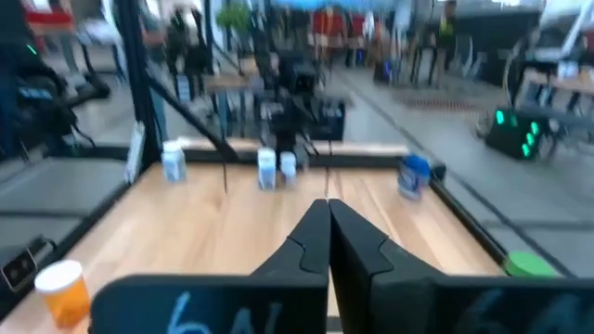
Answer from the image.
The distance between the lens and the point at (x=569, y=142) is 293.3 centimetres.
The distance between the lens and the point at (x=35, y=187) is 203.6 centimetres.
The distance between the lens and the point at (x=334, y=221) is 8.8 centimetres.
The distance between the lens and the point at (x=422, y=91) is 457.1 centimetres.
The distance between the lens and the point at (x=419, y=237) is 56.7 centimetres.
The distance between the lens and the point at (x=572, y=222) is 207.1 centimetres.
